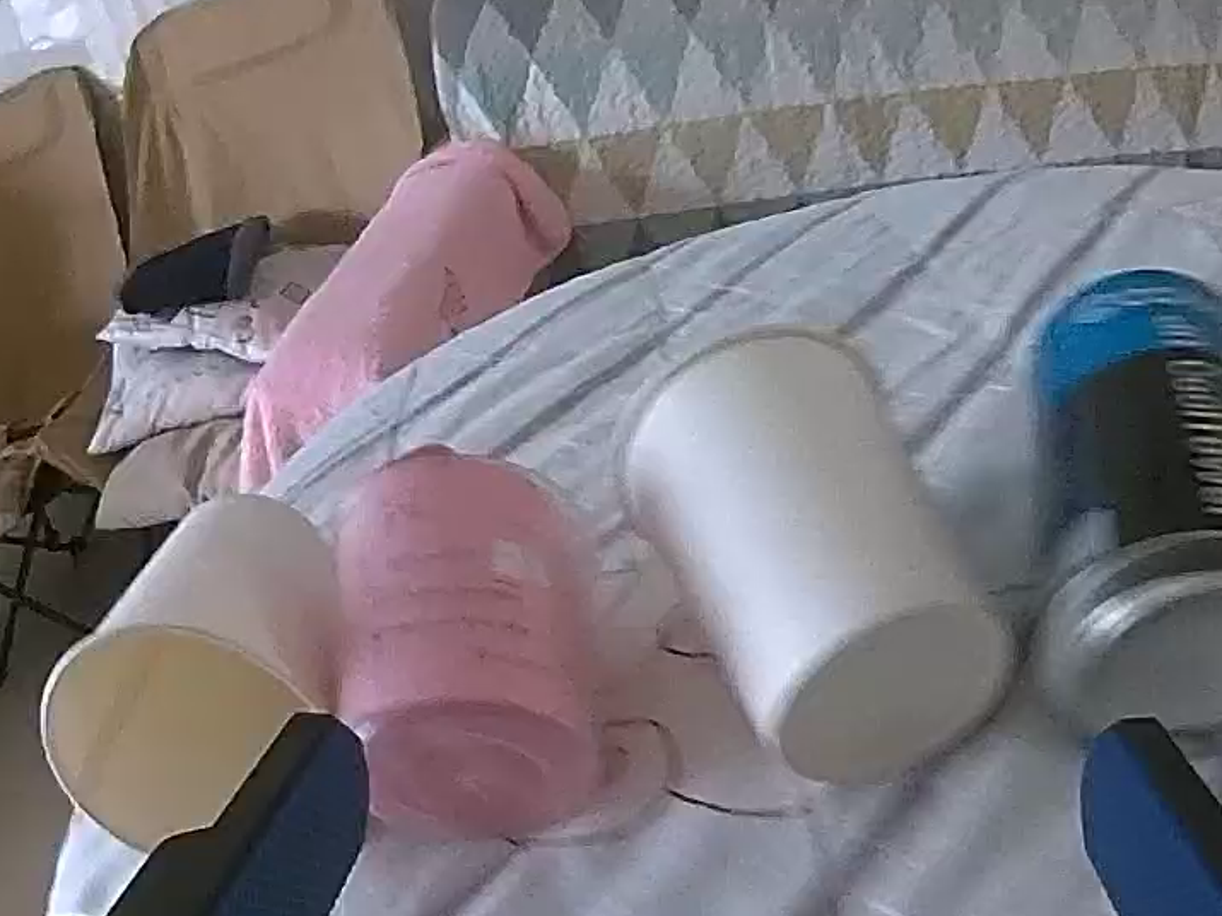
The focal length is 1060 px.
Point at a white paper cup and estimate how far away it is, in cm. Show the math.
Pixel: (771, 475)
Edges: (702, 350), (917, 761)
Apparent span = √((917 - 702)² + (761 - 350)²) = 464 px
Actual span ≈ 10.1 cm
Depth = focal length · actual span / apparent span = 1060 · 10.1 / 464 = 23.1 cm
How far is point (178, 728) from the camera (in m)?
0.211
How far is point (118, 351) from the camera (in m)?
1.245
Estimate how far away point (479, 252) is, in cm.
111.8
